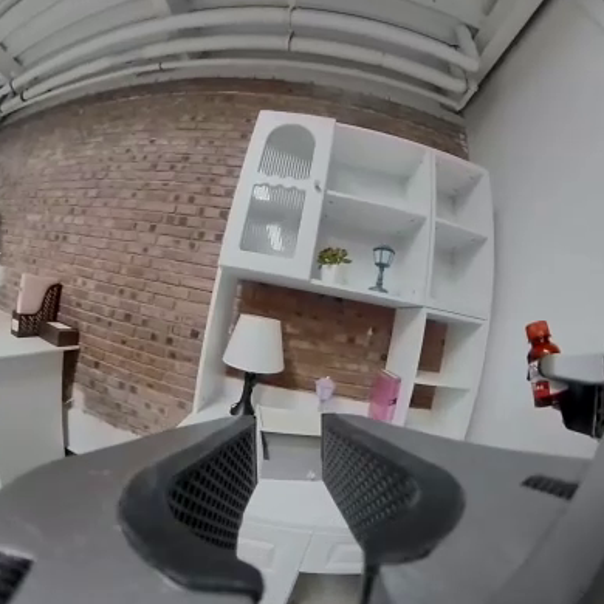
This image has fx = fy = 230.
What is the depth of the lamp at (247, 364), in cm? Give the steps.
Actual size ≈ 17.7 cm
Edges: (228, 364), (282, 364)
Size in pixels = 282 − 228 = 54 px
Depth = focal length × actual size / size in pixels = 230 × 17.7 / 54 = 75.4 cm
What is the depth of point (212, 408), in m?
0.778
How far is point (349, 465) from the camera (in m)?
0.090
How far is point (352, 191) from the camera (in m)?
1.009
